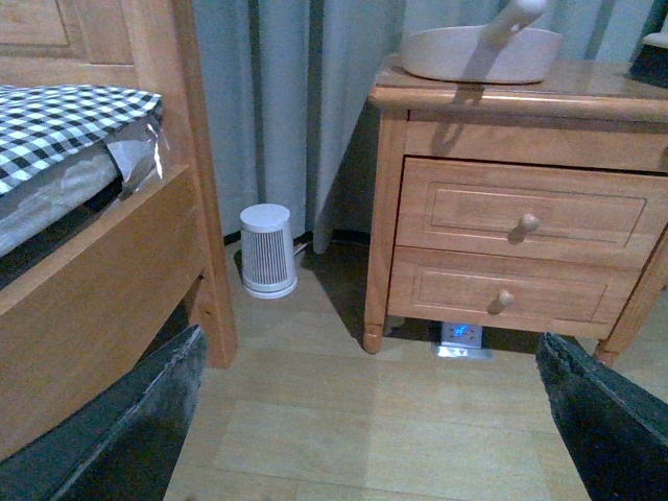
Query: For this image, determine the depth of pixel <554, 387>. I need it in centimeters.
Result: 9.3 cm
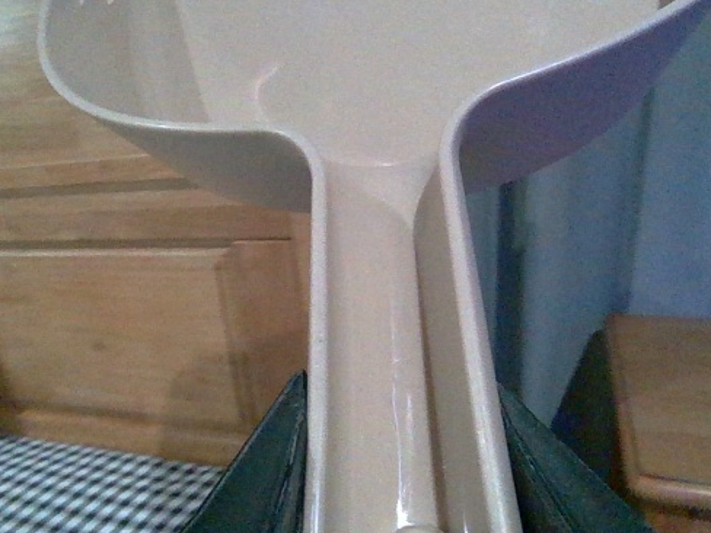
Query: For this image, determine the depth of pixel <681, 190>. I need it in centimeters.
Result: 74.7 cm
